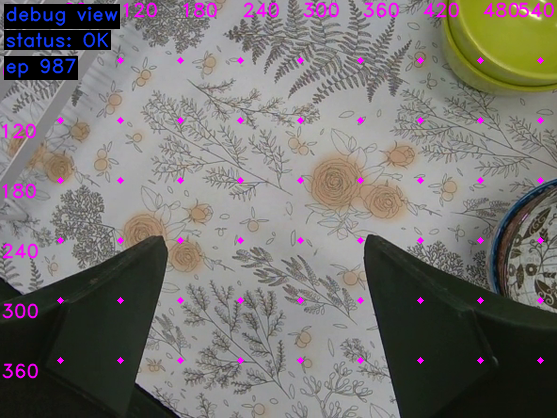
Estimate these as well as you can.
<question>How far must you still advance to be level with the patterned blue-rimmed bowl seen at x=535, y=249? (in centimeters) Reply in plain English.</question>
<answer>It's 5.3 centimetres.</answer>
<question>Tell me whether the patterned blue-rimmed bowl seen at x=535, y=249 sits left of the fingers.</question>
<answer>no</answer>
